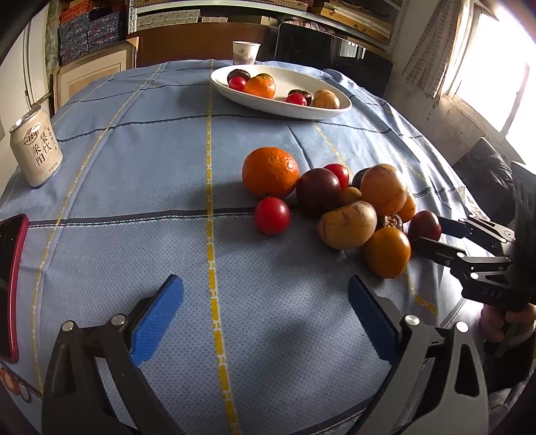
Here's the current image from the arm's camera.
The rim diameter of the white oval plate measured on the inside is 247 mm.
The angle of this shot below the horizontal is 51°.
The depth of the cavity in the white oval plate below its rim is 29 mm.
